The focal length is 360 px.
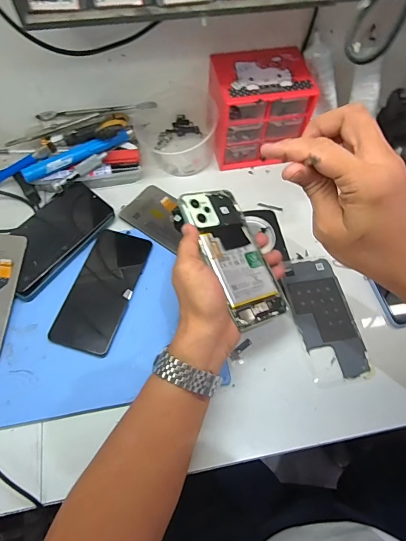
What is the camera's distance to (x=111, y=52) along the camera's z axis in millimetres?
458

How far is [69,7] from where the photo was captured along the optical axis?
307mm

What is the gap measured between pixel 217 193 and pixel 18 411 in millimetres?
322

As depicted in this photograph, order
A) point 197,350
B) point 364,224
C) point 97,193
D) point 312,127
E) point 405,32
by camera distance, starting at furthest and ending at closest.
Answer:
point 405,32 > point 97,193 > point 197,350 > point 312,127 > point 364,224

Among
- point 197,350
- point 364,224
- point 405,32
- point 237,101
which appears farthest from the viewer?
point 405,32

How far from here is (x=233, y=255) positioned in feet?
1.287

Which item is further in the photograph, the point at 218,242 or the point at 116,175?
the point at 116,175

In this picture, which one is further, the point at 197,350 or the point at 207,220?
the point at 207,220

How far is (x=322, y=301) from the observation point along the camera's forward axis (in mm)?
449

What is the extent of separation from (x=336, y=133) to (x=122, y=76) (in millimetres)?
334

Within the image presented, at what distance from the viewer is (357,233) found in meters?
0.260

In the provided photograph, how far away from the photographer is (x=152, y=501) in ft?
0.966

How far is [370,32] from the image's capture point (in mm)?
500

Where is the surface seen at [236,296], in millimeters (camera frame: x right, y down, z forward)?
(35, 28, 371)

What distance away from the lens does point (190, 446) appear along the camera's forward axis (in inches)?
12.88

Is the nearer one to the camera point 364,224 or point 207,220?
point 364,224

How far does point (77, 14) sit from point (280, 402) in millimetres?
425

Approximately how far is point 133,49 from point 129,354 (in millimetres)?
389

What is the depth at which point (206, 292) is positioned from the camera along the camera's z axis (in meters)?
0.322

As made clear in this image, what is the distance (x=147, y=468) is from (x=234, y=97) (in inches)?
16.47

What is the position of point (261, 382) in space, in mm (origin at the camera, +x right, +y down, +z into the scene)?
(66, 126, 403)

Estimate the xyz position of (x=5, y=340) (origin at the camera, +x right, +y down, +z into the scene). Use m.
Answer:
(-0.221, 0.078, 0.400)

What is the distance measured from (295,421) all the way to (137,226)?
0.308 metres
